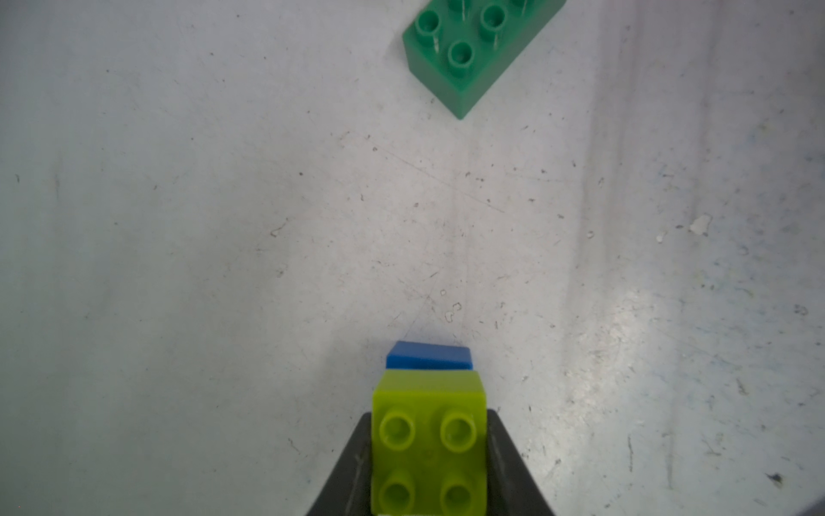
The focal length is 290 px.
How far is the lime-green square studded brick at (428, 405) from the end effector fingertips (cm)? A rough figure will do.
3
